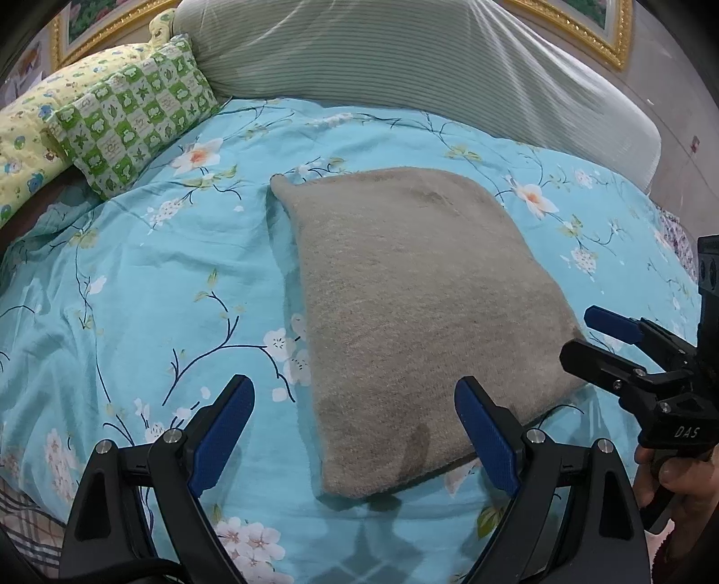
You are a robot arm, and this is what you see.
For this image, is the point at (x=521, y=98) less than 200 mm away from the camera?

No

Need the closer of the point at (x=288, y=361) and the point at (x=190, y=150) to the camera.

The point at (x=288, y=361) is the nearer one.

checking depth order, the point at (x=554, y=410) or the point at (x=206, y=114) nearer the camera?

The nearer one is the point at (x=554, y=410).

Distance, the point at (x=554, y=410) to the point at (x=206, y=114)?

approx 673 mm

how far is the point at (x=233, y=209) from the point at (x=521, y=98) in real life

Looks like 639 mm.

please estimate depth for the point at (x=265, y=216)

Depth: 276 mm.

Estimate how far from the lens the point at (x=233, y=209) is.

It's roughly 277 mm from the lens.

